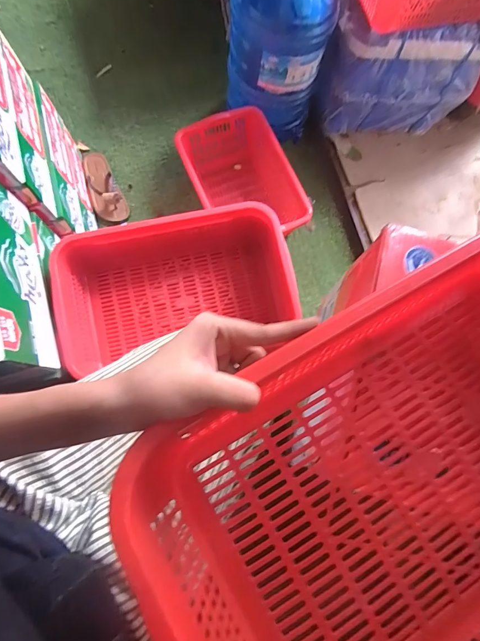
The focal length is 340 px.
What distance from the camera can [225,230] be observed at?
772 mm

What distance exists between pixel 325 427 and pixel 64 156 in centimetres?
98.1

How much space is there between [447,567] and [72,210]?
0.992m

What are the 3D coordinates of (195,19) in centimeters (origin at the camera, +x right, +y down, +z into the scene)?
(-14.5, -101.5, 125.3)

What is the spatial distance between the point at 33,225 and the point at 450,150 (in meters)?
1.334

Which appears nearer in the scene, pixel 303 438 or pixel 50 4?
pixel 303 438

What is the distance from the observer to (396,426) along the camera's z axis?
311 millimetres

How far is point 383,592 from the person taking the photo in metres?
0.270

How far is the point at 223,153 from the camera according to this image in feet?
3.672

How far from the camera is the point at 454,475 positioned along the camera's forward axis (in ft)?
0.980

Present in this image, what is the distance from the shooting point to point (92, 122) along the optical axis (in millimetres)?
1199

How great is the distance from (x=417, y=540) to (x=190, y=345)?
270 millimetres

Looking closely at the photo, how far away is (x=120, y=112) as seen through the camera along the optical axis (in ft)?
3.973

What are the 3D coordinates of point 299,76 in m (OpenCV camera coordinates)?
(0.165, -0.637, 0.948)

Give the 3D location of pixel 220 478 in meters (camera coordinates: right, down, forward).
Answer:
(-0.016, 0.148, 0.298)

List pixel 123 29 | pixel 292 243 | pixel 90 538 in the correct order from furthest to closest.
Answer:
1. pixel 123 29
2. pixel 292 243
3. pixel 90 538

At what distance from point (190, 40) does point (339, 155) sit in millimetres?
651

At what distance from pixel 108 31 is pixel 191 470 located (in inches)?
58.85

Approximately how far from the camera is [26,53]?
4.062ft

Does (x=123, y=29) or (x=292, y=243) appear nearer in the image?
(x=292, y=243)

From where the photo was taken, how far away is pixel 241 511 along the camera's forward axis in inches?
11.38

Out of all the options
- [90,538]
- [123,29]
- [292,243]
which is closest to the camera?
[90,538]

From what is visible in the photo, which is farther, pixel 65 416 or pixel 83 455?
pixel 83 455
